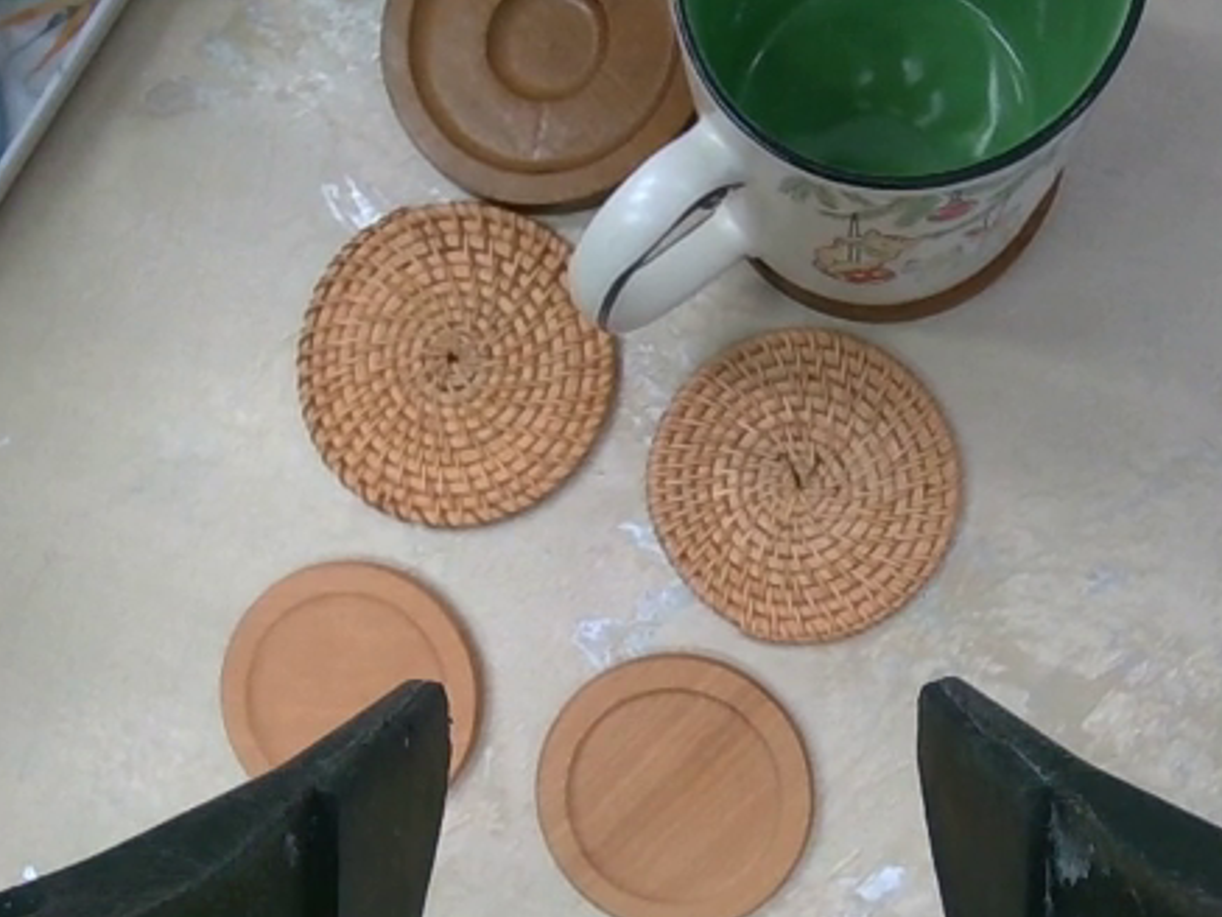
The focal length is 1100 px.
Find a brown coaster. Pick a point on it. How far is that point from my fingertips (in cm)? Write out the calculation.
Where the fingertips would meet: at (681, 699), depth ≈ 15.0 cm
Brown coaster: at (457, 384), depth ≈ 36.1 cm
Ahead = object depth − fingertip depth = 36.1 − 15.0 = 21.1 cm
Right of the fingertips ≈ -7.5 cm
Down from the fingertips ≈ -8.1 cm
Distance = √(ahead² + right² + down²) = √(21.1² + (-7.5)² + (-8.1)²) = 23.8 cm
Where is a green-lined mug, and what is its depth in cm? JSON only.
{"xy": [904, 57], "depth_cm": 32.6}
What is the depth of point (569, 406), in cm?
35.6
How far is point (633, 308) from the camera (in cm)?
29.6
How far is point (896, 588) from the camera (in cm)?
34.6
